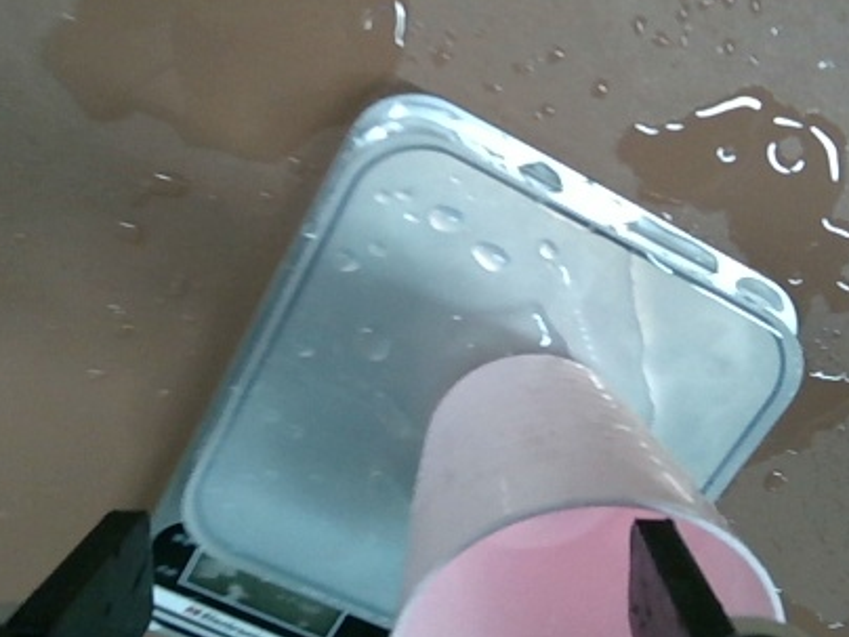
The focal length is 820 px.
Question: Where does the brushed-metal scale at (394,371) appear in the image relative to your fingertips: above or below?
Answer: Above

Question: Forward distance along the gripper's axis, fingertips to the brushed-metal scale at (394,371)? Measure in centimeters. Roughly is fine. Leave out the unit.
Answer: 6

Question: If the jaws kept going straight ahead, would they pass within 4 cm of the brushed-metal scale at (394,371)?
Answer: Yes

